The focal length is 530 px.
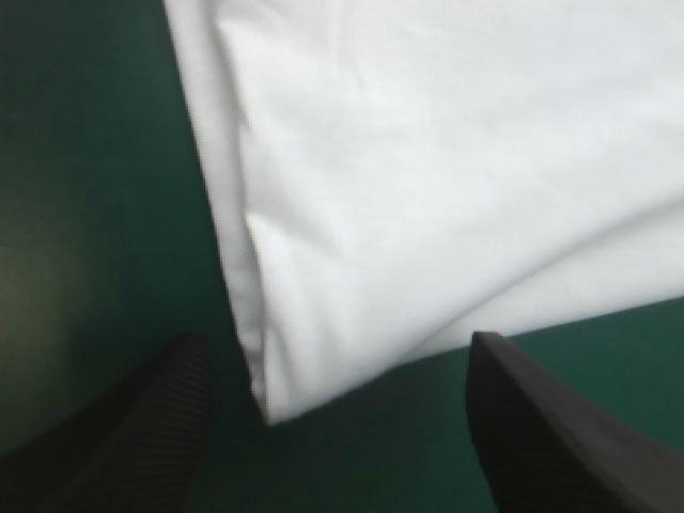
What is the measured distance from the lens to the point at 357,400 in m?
0.138

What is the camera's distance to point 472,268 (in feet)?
0.438

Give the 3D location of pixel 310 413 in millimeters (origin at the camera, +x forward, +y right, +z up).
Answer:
(136, -7, -47)

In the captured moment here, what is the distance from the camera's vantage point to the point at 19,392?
0.123 m

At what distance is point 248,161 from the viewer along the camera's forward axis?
0.126 meters

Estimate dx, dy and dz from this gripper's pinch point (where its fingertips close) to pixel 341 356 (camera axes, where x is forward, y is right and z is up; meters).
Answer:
(0.006, -0.001, 0.001)

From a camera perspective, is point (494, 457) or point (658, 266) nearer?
point (494, 457)

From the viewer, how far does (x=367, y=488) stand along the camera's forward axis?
141 mm

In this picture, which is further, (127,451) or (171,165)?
(171,165)

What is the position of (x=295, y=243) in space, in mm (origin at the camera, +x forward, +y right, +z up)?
(126, -10, -3)

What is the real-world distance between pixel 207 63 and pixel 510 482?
10.7 cm

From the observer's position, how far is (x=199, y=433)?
111 mm

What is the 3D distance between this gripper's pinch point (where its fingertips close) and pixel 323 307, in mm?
15

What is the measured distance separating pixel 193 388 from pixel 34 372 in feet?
0.147

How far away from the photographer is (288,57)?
124 millimetres

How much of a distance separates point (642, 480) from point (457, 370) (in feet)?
0.255

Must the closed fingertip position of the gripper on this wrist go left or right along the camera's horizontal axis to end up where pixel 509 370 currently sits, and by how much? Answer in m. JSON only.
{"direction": "right", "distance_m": 0.030}

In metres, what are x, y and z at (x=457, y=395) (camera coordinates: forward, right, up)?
(0.143, 0.032, -0.045)

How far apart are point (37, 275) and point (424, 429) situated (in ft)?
0.338

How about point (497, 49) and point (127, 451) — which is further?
point (497, 49)

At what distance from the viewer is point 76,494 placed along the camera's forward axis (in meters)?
0.062

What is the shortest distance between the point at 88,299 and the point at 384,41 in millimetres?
93

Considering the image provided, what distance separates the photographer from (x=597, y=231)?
0.140 meters

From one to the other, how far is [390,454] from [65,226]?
9.9cm

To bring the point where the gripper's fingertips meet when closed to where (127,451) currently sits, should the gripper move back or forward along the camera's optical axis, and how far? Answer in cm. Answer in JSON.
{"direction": "back", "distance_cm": 4.3}
